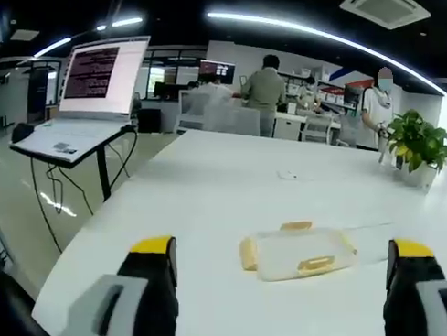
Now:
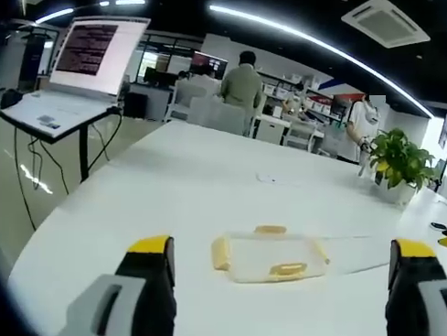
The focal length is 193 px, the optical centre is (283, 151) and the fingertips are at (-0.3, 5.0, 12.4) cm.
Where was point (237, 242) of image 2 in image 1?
[263, 241]
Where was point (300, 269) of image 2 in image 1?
[327, 262]
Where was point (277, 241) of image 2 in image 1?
[303, 236]
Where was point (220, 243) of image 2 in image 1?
[247, 244]
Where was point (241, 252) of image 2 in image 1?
[268, 251]
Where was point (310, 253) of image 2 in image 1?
[337, 245]
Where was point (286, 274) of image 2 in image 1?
[314, 268]
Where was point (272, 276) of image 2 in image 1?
[301, 272]
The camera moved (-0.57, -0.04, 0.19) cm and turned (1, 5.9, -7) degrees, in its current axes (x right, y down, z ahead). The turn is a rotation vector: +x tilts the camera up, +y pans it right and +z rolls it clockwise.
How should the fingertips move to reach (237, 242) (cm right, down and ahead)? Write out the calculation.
Same point in image 1: (263, 241)
Lens distortion: too large to triangulate
Estimated depth ≈ 30.9 cm
Right of the camera ≈ -8.1 cm
Down from the camera ≈ 16.0 cm
From the fingertips = (right, down, depth) − fingertips = (-8.1, 16.0, 30.9) − (-0.3, 5.0, 12.4) = (-7.8, 11.0, 18.5) cm
Between the fingers? no
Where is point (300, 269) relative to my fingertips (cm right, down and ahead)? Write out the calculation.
Same point in image 1: (327, 262)
Lens distortion: too large to triangulate
Estimated depth ≈ 25.6 cm
Right of the camera ≈ 2.6 cm
Down from the camera ≈ 18.1 cm
From the fingertips = (right, down, depth) − fingertips = (2.6, 18.1, 25.6) − (-0.3, 5.0, 12.4) = (2.9, 13.1, 13.2) cm
Between the fingers? no
